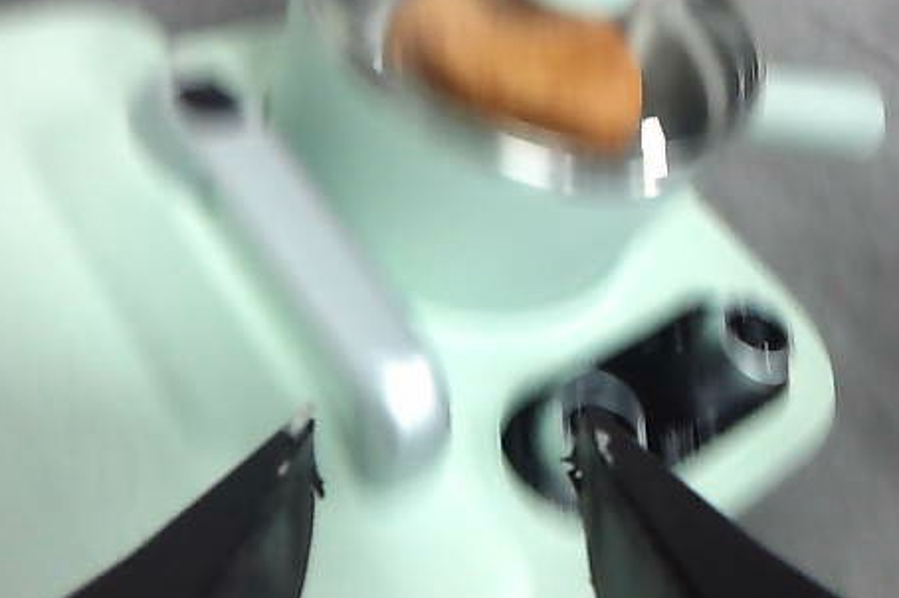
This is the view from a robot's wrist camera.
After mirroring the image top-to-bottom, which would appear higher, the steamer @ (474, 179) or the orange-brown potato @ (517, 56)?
the steamer
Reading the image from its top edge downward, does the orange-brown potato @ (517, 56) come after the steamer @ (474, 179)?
no
